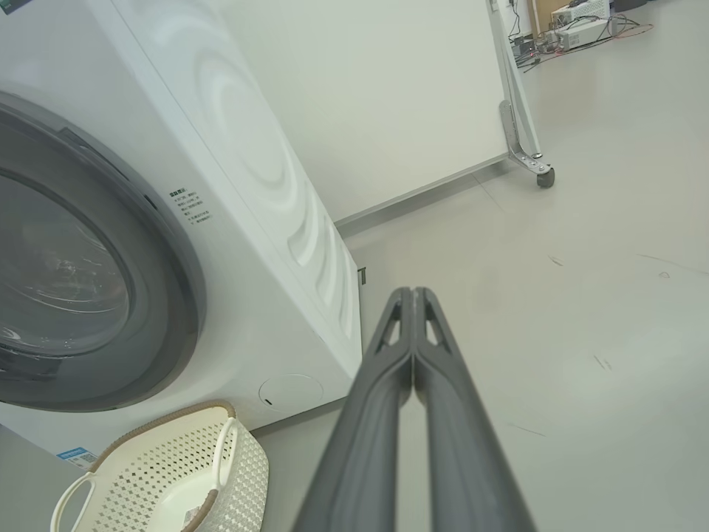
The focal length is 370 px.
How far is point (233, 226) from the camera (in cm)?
42.5
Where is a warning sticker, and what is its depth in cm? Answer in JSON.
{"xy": [78, 455], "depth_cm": 61.7}
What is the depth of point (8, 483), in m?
0.807
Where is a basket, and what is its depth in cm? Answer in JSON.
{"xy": [177, 479], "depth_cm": 62.0}
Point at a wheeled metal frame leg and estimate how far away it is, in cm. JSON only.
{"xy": [541, 168], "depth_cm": 95.5}
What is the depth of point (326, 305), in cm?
61.1
